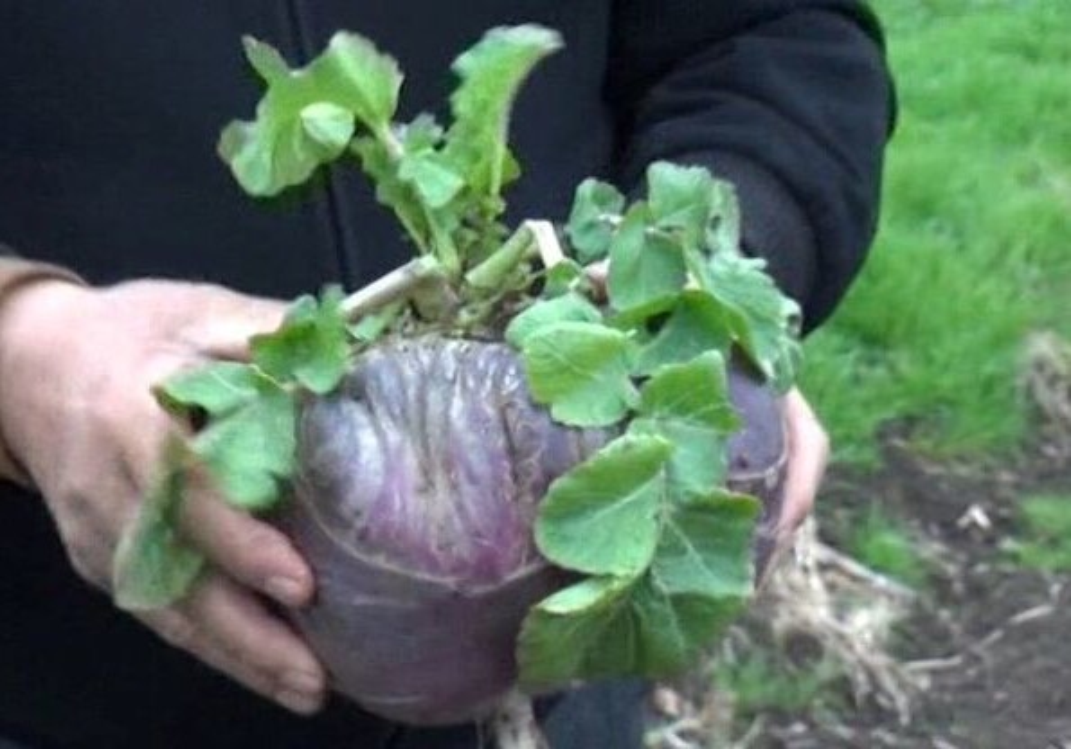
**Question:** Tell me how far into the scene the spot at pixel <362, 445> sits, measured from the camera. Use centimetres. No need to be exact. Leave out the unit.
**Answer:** 157

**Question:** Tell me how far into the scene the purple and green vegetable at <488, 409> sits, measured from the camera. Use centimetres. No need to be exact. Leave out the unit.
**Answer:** 157

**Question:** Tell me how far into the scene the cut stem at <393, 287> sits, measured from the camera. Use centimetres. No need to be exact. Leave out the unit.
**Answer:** 159

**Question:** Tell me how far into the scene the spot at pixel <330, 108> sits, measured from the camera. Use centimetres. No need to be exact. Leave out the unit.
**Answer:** 162

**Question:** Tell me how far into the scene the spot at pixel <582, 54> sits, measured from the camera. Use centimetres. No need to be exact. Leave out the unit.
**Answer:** 219

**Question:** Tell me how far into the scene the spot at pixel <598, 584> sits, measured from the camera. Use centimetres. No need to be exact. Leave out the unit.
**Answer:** 154

